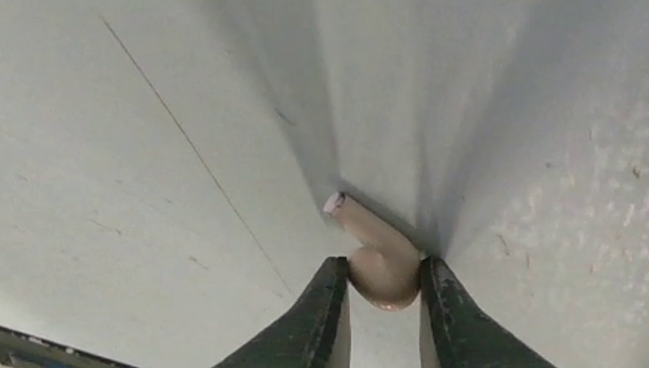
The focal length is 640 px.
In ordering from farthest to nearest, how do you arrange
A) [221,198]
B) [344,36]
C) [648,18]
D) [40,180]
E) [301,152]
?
[40,180] → [221,198] → [301,152] → [344,36] → [648,18]

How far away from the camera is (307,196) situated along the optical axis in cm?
14.4

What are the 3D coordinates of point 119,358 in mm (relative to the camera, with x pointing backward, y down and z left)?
(-384, 102, 119)

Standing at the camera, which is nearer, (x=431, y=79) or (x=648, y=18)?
(x=648, y=18)

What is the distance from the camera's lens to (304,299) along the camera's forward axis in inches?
4.45

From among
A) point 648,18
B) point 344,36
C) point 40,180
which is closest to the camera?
point 648,18

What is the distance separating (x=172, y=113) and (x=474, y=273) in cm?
7.5

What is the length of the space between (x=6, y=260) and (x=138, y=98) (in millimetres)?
183

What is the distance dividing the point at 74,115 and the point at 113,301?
0.485 ft

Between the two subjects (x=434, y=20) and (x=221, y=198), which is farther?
(x=221, y=198)

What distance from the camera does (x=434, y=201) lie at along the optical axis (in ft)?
0.414

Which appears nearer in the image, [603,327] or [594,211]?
[594,211]

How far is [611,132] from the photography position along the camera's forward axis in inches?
3.66

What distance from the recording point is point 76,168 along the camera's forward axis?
0.175 m

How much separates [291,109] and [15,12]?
5.5 centimetres

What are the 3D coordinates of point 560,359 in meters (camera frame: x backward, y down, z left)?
(-0.168, 0.048, -0.065)

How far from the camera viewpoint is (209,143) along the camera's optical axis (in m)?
0.139

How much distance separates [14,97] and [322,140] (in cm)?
7.9

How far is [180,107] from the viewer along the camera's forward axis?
5.21 inches

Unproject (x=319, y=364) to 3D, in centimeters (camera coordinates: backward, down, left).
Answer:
(-8.5, 2.4, 0.0)

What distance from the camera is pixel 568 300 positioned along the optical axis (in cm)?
13.9

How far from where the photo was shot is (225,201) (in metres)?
0.160

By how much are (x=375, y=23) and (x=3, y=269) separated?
260 mm
